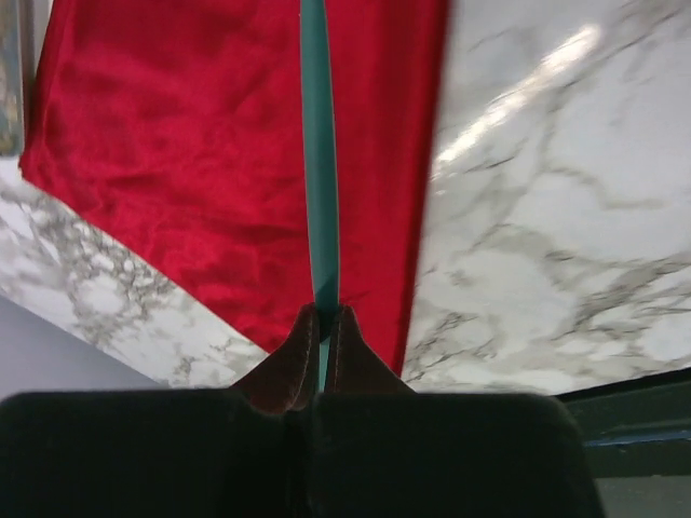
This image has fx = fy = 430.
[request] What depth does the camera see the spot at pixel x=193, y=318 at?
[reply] 445mm.
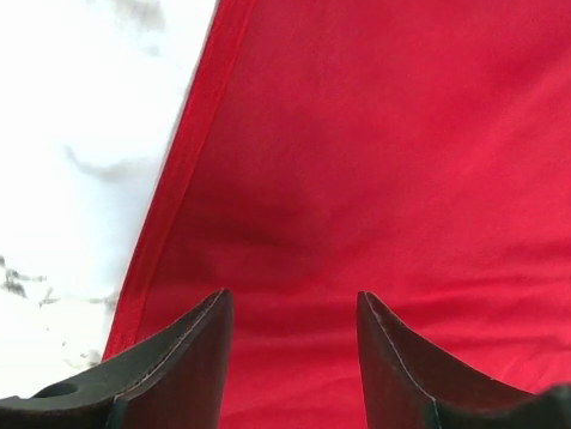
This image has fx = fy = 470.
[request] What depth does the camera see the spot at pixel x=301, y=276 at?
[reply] 171mm.
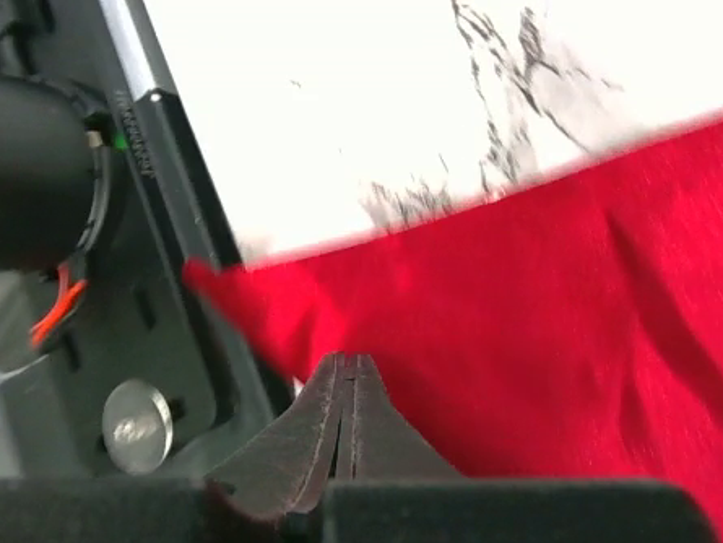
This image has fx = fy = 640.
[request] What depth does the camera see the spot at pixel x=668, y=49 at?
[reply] 137mm.
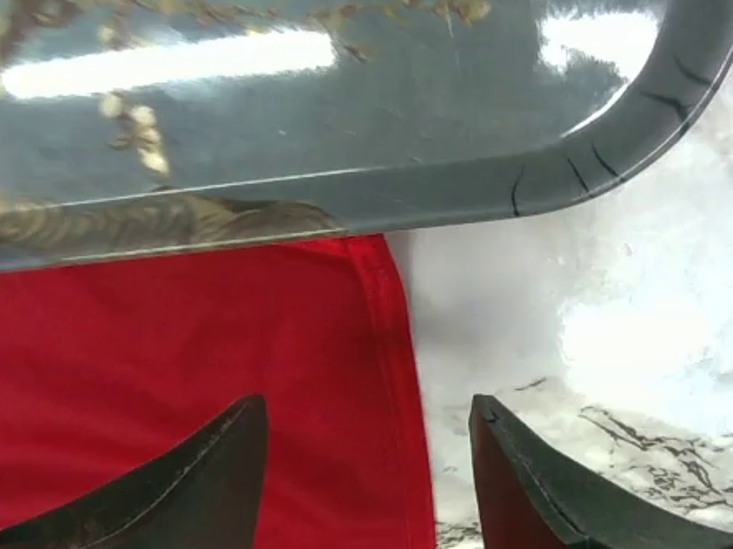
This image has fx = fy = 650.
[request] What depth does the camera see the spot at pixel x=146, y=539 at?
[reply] 77mm.
